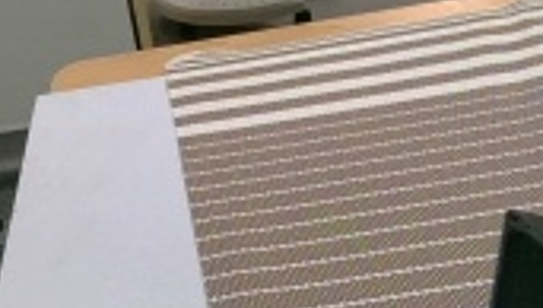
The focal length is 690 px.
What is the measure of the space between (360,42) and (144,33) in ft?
3.502

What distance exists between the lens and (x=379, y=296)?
0.262 metres

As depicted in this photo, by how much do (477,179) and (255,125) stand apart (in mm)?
116

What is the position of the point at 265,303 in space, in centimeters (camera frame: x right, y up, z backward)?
(-0.3, -5.7, -26.1)

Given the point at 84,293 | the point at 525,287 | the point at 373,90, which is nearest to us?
the point at 525,287

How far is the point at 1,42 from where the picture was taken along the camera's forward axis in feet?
4.523

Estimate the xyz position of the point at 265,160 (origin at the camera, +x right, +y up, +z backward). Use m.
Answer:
(-0.004, -0.004, -0.345)

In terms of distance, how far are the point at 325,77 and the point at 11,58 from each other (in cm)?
115.5

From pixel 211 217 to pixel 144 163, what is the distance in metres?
0.062

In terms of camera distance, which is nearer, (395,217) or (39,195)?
(395,217)

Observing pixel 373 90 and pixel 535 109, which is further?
pixel 373 90

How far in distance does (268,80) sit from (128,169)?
0.366 feet

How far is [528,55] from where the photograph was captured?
417mm

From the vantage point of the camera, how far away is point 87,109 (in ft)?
1.326

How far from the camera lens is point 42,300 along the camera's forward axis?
26.7 centimetres

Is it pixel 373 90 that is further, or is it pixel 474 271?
pixel 373 90

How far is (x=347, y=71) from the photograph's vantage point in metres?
0.419

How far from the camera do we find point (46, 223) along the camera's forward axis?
1.023 ft

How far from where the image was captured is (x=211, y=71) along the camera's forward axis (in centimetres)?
43.3

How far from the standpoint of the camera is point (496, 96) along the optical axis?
381 millimetres

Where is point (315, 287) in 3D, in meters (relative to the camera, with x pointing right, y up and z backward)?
(0.016, -0.051, -0.267)

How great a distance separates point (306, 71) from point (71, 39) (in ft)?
3.609

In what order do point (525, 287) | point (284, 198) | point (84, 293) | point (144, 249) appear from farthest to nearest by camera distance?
point (284, 198), point (144, 249), point (84, 293), point (525, 287)
